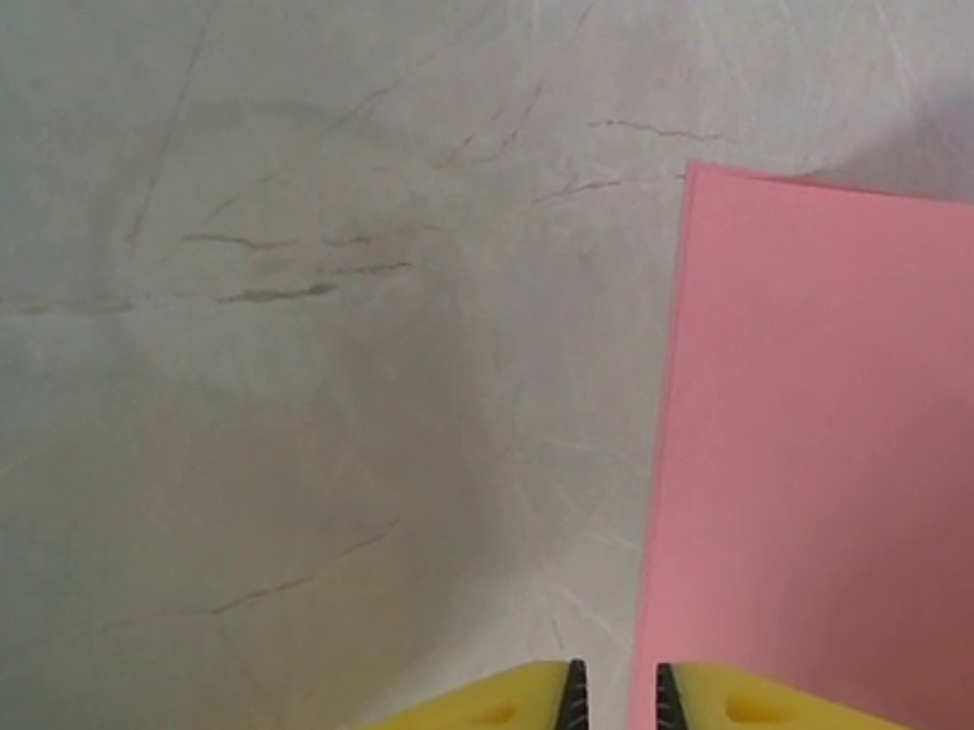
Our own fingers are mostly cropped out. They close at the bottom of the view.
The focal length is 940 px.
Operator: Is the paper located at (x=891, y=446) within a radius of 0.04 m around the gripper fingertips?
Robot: No
